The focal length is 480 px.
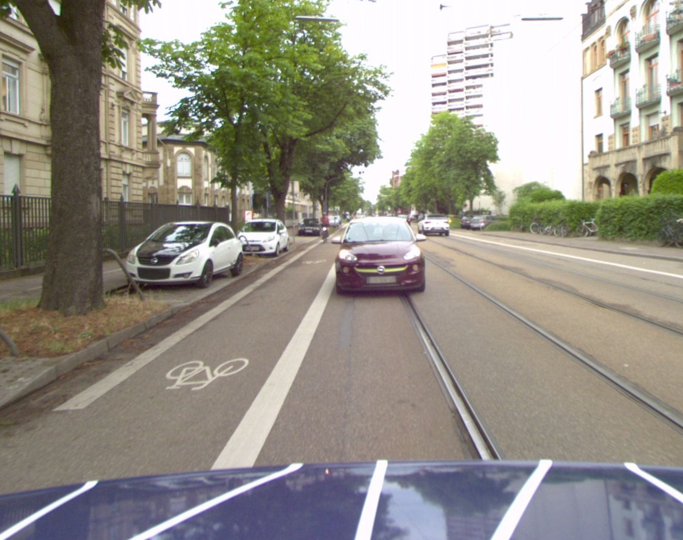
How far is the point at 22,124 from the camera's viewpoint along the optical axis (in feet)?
68.3

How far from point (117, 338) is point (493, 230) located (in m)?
37.8

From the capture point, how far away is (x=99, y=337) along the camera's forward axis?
680 cm

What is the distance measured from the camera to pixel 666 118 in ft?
82.5

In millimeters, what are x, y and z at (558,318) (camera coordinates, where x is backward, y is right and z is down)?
(-7248, 3368, 730)

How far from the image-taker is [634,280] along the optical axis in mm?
10932

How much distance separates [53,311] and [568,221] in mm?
26072

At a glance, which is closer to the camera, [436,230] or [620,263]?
[620,263]

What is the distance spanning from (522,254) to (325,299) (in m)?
11.2

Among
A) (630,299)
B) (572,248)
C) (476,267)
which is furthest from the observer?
(572,248)

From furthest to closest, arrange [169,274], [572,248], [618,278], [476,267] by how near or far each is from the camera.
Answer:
[572,248] → [476,267] → [618,278] → [169,274]

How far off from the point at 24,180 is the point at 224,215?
1022cm

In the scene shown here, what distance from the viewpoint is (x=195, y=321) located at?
8.43 meters

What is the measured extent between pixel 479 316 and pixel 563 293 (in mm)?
2986

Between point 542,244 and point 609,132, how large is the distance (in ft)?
46.4

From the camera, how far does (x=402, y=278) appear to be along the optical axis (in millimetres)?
8545

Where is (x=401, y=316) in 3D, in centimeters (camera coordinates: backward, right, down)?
(-782, 101, 72)

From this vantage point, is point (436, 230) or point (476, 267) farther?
point (436, 230)

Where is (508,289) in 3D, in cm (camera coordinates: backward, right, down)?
(-1002, 358, 39)

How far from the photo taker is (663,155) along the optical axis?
2348 centimetres

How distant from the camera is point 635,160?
2618cm

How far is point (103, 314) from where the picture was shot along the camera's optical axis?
7460 mm
